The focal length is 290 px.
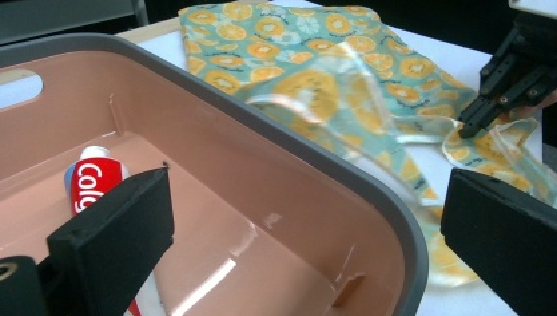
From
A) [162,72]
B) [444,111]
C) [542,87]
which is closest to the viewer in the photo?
[162,72]

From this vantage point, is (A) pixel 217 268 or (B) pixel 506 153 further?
(B) pixel 506 153

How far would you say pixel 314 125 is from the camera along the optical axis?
0.295 m

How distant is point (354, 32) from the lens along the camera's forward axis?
47.1 centimetres

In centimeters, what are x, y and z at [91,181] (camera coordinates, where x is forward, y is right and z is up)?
(16.8, -10.9, -1.4)

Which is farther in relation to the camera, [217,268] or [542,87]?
[542,87]

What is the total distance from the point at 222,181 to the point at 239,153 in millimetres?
38

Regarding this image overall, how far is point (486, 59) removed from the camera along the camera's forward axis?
1.538 feet

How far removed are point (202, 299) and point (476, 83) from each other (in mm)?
445

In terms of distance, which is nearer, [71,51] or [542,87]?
[71,51]

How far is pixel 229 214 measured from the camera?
21.2cm

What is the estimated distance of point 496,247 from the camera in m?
0.071

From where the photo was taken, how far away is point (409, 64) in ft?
1.372

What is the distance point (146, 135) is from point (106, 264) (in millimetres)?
217

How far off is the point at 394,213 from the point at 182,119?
15.4cm

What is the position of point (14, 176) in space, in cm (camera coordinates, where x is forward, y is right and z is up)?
(21.6, -19.9, -1.4)

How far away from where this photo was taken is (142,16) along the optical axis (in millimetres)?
1635

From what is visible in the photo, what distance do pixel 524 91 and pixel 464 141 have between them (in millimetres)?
67

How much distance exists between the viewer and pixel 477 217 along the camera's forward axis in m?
0.075

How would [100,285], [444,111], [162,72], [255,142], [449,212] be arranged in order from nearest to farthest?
1. [100,285]
2. [449,212]
3. [255,142]
4. [162,72]
5. [444,111]

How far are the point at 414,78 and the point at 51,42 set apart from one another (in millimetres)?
399

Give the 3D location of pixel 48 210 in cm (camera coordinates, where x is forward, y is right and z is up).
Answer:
(20.0, -16.1, -3.7)

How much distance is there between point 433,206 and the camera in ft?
0.770
